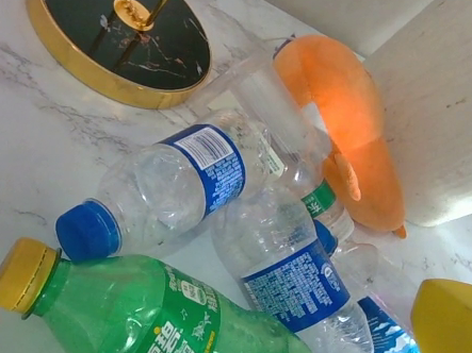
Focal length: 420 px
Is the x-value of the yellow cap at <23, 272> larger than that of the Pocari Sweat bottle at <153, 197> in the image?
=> no
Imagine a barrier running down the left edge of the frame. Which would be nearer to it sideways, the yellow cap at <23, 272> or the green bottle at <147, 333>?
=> the yellow cap
